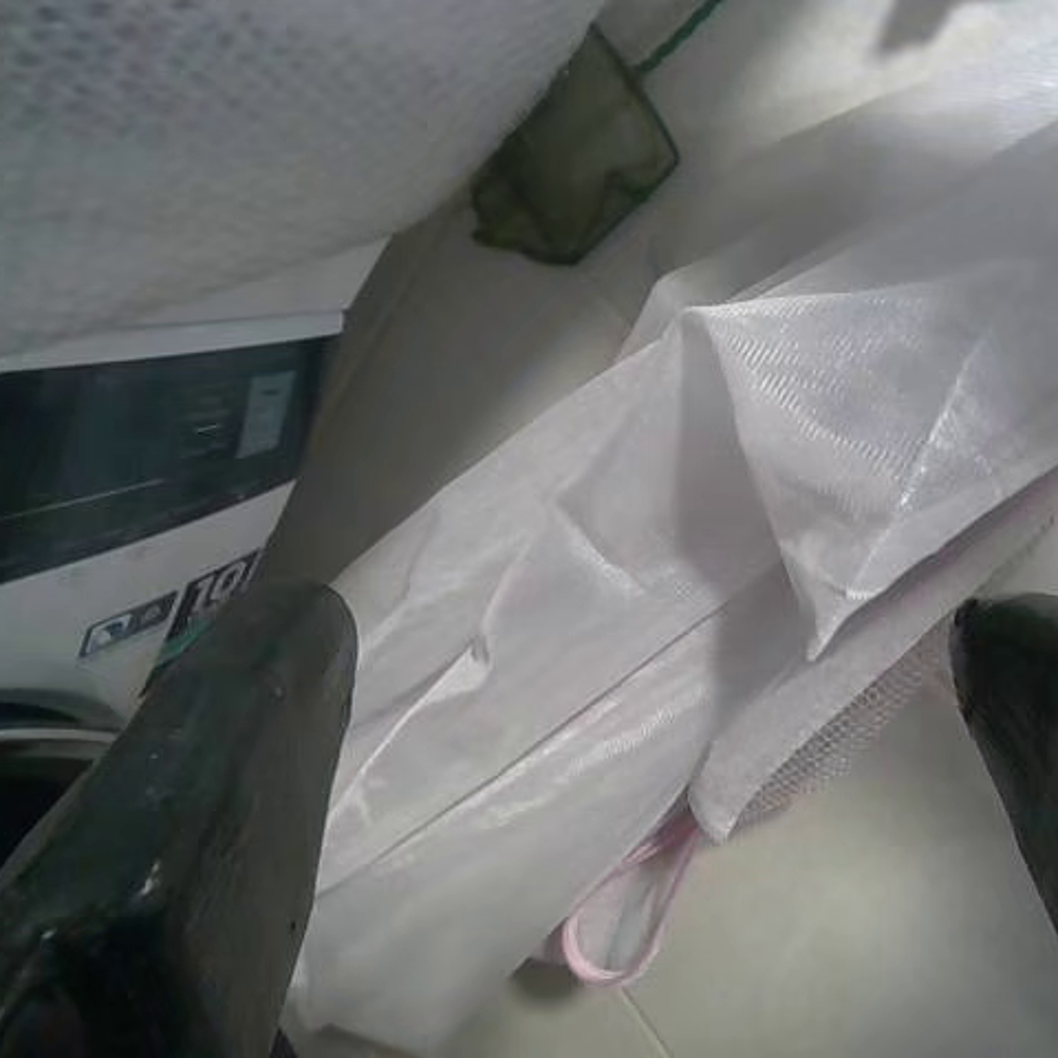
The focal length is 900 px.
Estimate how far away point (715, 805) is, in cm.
35.8
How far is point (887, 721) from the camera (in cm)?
39.0
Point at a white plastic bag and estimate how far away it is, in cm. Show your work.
Pixel: (629, 618)
Edges: (640, 349), (904, 654)
Apparent size = sqrt((904 - 640)**2 + (654 - 349)**2) = 403 px
True size ~ 14.8 cm
Depth = focal length * true size / apparent size = 900 * 14.8 / 403 = 33.1 cm
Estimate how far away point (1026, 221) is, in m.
0.270
